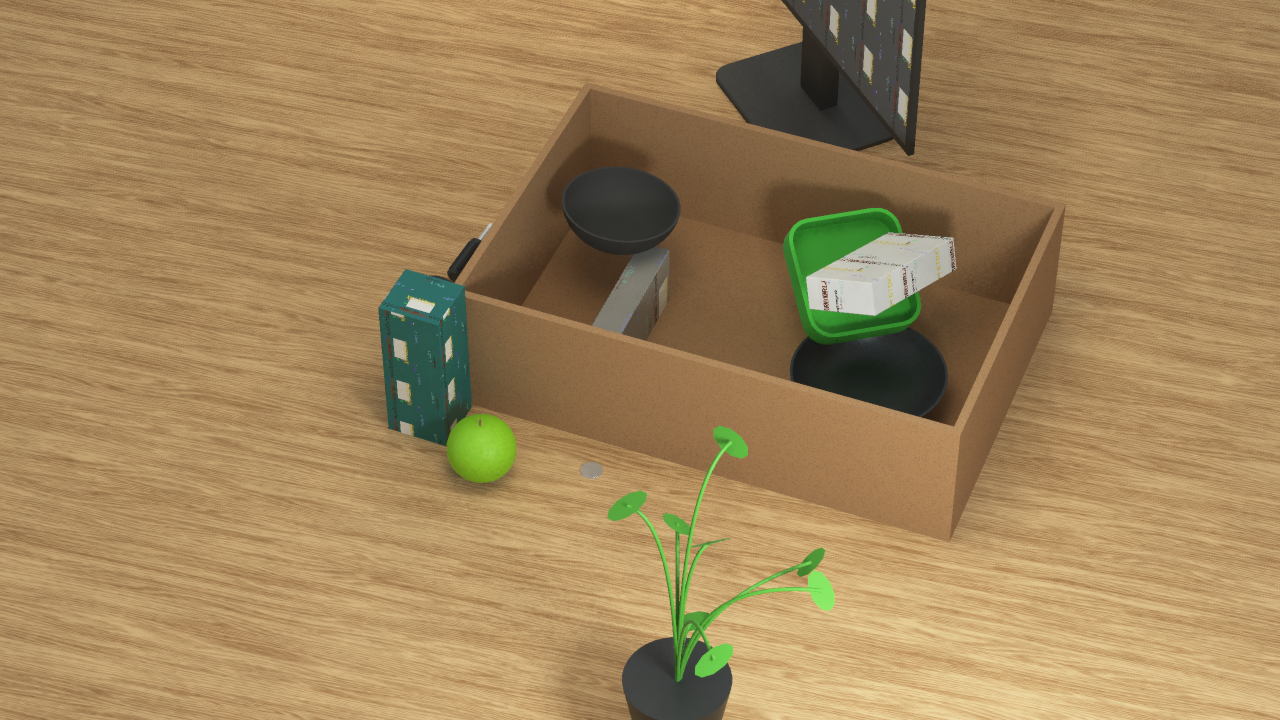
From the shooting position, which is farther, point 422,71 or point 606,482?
point 422,71

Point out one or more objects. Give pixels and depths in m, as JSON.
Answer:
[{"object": "box", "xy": [881, 273], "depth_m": 3.395}, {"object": "screwdriver", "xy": [465, 255], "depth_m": 3.668}]

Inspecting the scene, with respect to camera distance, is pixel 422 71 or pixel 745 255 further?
pixel 422 71

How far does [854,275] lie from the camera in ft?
11.157

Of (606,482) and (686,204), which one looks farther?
(686,204)

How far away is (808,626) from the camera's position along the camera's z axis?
3.274 m

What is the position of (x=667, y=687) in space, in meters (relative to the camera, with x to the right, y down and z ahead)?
(0.028, 0.332, 3.084)

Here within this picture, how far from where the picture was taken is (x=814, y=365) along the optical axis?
11.575 ft

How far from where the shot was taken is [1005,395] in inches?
136.22

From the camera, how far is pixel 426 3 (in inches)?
159.65

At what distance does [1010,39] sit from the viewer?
3997 millimetres

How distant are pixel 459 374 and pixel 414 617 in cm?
30.8

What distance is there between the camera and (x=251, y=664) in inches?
127.51

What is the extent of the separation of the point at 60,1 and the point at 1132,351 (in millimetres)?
1512

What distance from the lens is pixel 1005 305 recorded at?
142.86 inches

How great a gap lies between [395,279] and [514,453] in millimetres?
366

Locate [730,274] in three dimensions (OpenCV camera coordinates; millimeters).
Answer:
(109, -103, 3669)

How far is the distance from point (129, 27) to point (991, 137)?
1144 millimetres
